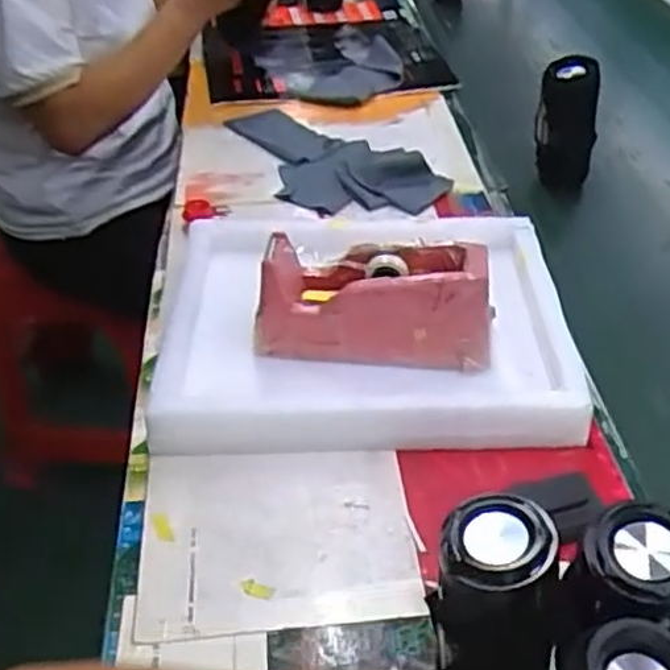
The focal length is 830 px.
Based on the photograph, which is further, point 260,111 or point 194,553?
point 260,111

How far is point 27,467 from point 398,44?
997 millimetres

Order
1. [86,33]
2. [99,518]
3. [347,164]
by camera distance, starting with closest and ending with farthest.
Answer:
1. [347,164]
2. [86,33]
3. [99,518]

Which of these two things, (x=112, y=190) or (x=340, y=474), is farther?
(x=112, y=190)

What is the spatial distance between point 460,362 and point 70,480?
3.396 ft

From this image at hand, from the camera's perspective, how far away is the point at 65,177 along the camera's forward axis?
4.169ft

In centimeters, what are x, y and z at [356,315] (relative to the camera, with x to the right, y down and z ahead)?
(1.8, -1.6, 69.9)

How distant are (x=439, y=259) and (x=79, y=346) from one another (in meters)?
1.272

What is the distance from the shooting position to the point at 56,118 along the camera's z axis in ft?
3.678

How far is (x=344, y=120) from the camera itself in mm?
1143

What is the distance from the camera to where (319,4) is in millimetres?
1553

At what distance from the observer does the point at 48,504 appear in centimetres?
148.6

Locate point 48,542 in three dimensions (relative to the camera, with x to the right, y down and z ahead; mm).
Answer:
(-495, 359, 1451)

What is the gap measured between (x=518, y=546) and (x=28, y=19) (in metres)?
0.946

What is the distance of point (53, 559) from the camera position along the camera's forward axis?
4.733ft

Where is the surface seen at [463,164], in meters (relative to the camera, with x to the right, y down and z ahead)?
(0.159, -0.212, 1.030)

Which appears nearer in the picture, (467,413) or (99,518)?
(467,413)

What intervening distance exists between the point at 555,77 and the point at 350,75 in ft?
1.401

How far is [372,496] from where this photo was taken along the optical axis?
0.640m

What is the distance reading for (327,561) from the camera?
589 millimetres

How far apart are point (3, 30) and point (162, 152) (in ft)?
1.120

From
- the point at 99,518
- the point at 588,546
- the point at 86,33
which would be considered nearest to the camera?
the point at 588,546

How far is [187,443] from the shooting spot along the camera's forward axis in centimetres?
66.7
